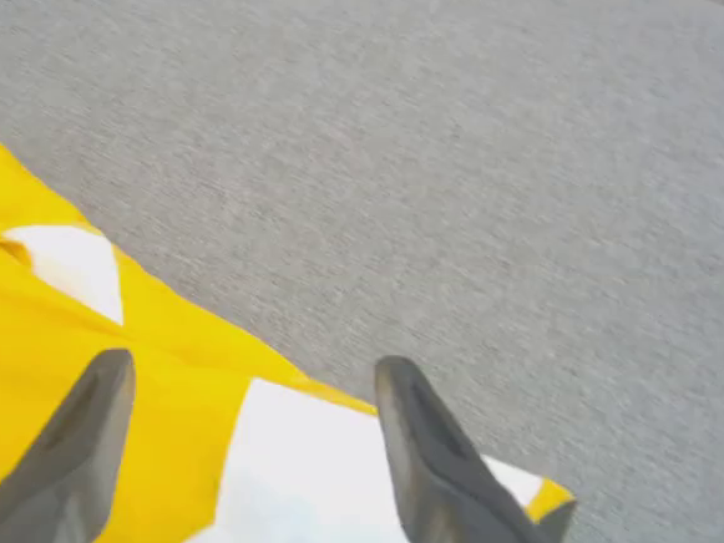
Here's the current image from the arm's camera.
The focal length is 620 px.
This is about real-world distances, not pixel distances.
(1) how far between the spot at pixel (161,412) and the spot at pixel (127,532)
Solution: 3.4 cm
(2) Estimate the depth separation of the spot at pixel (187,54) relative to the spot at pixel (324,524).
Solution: 9.8 cm
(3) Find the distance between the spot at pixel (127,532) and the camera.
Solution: 15.9 cm
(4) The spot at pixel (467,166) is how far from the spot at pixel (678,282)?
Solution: 8.3 cm
